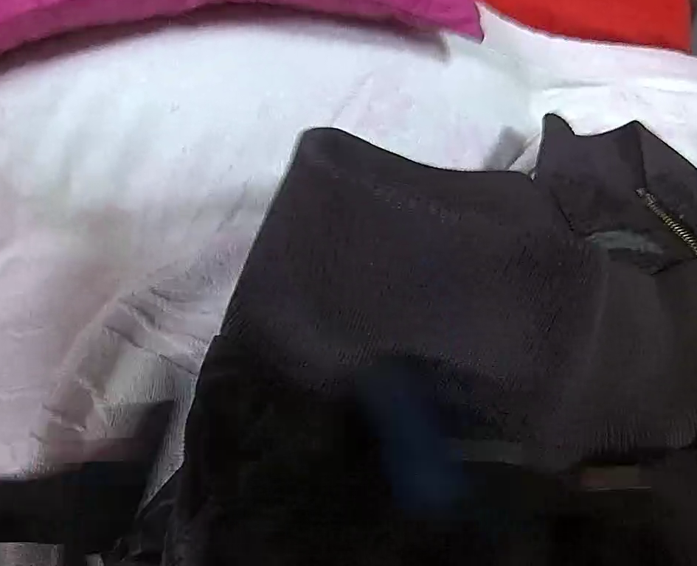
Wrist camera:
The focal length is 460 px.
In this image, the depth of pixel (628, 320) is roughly 165 mm.
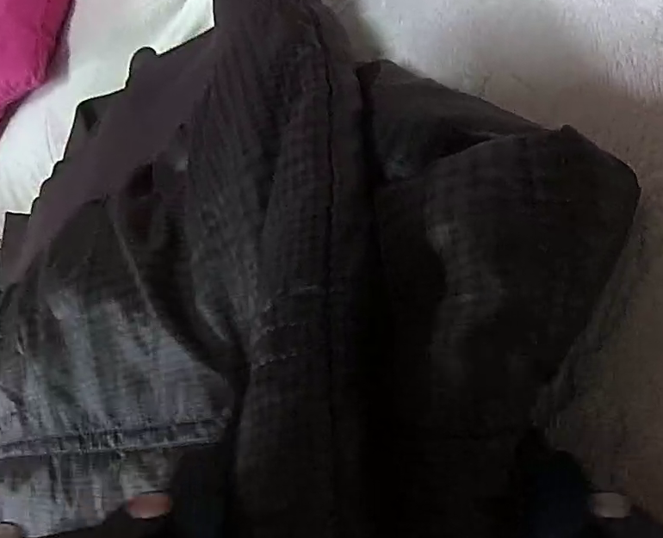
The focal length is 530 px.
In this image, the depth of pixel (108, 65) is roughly 385 mm.
